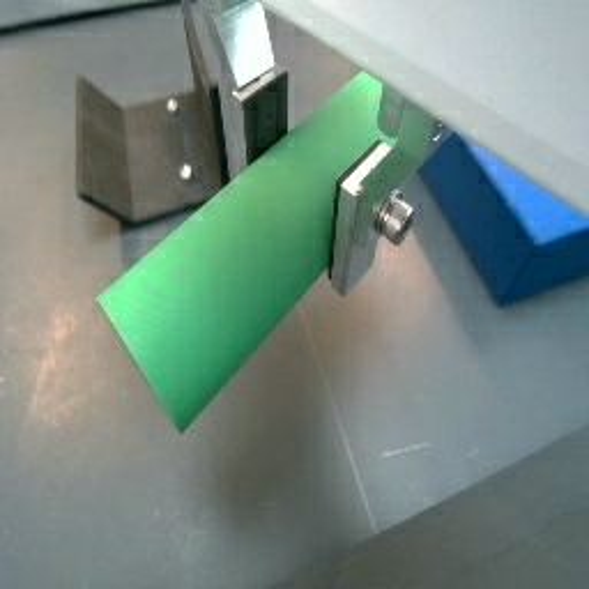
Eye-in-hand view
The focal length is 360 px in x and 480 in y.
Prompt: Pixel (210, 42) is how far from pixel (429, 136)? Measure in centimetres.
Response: The distance is about 38.3 cm.

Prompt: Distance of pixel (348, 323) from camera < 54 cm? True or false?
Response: True

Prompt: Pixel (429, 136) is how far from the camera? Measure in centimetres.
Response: The camera is 9.8 cm from pixel (429, 136).

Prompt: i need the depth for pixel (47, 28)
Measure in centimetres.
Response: Around 42.4 cm.

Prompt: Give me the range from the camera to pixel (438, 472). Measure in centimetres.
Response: Looks like 19.7 cm.

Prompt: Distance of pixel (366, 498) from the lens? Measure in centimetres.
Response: 19.1 cm or so.

